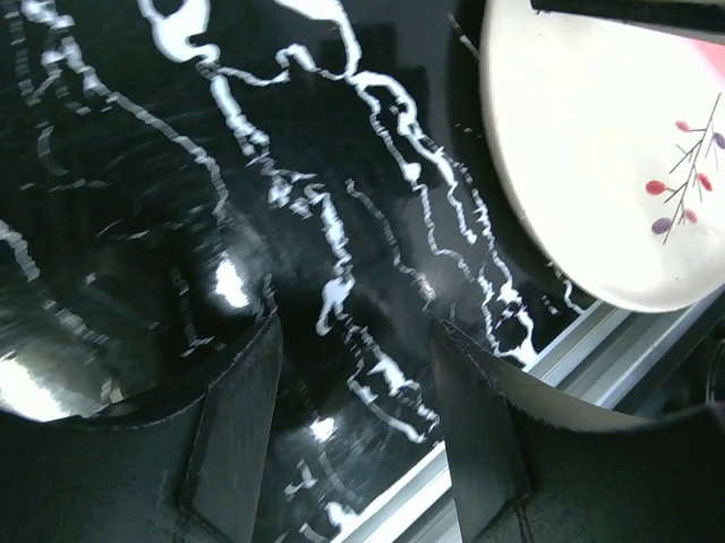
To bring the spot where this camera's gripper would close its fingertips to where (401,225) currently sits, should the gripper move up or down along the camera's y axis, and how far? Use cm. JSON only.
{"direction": "up", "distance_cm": 3.9}

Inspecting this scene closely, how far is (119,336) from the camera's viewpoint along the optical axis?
0.136 meters

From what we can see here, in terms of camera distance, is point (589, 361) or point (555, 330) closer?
point (555, 330)

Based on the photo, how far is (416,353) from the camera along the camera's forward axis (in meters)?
0.177

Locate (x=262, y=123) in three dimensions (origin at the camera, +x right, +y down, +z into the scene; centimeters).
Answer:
(-3.5, -5.2, 15.1)

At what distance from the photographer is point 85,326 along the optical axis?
13.2 centimetres

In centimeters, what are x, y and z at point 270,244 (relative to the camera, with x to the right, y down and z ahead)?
(-3.3, -1.1, 15.3)

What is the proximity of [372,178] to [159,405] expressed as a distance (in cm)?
11.6

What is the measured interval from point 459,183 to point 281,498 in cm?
13.9

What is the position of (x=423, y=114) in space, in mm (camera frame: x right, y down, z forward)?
(24, -64, 176)

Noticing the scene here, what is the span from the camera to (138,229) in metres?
0.137

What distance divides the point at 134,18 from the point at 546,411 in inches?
6.17

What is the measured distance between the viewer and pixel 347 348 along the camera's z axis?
0.166m

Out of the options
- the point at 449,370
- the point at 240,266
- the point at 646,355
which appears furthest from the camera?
the point at 646,355

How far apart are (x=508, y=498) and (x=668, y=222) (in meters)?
0.208

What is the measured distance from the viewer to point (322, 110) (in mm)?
159

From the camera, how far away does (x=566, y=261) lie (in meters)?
0.196

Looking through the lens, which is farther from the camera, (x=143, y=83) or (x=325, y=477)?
(x=325, y=477)

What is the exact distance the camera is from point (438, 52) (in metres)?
0.178

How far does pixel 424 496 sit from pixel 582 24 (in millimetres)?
220

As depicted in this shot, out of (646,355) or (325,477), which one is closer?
(325,477)

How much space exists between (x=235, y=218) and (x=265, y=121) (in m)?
0.035

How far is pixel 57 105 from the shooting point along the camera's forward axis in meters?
0.128

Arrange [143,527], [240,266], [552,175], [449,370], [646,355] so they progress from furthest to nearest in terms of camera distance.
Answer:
1. [646,355]
2. [552,175]
3. [240,266]
4. [449,370]
5. [143,527]

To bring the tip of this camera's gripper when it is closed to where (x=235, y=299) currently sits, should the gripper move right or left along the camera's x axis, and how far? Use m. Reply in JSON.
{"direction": "left", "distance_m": 0.042}

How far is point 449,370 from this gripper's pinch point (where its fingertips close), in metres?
0.036

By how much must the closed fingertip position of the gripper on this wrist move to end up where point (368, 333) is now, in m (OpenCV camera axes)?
(0.004, 0.003, 0.020)
